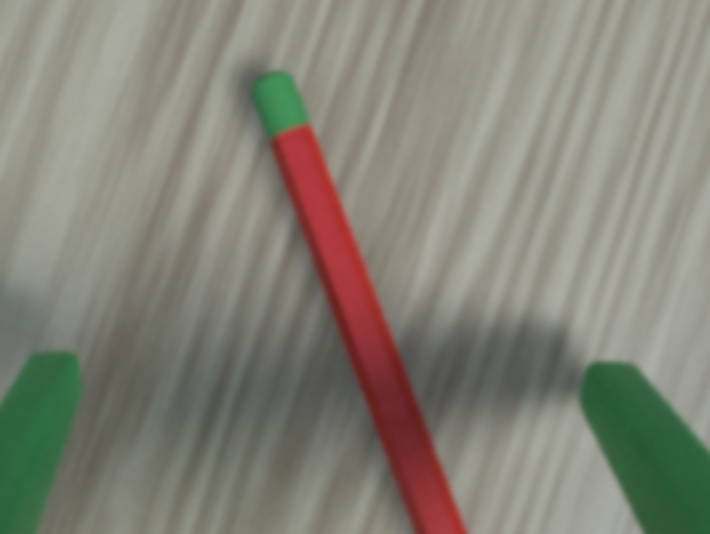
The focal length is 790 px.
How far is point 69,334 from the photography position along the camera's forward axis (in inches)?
5.04

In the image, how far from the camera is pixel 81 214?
0.13 metres

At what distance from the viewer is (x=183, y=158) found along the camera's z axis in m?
0.13

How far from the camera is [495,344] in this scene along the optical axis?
0.13 m

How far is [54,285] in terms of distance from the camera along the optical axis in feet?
0.42

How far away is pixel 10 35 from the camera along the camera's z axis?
12.9 centimetres

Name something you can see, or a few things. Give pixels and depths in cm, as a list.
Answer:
- pencil [375,359]: 12.1 cm

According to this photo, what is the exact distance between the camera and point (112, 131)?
0.13 m

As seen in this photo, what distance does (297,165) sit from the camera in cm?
12.1

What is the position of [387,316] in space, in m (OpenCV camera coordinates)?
(0.005, 0.008, 0.128)
